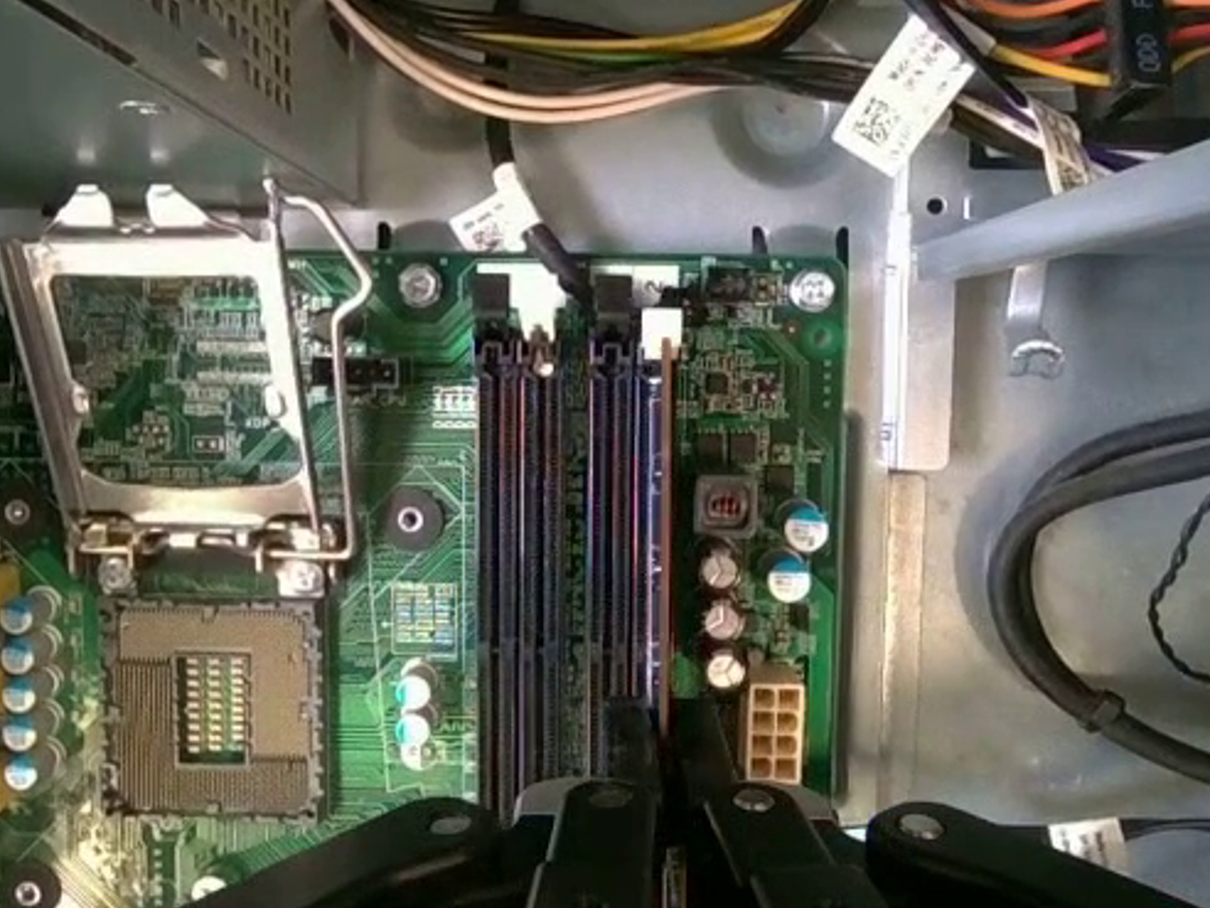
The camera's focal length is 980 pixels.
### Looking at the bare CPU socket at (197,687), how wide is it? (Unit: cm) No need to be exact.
4cm

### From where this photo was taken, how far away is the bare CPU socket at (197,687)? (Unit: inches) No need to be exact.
7in

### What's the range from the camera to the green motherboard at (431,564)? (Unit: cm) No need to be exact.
18cm

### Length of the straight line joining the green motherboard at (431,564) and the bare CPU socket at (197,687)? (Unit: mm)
51mm

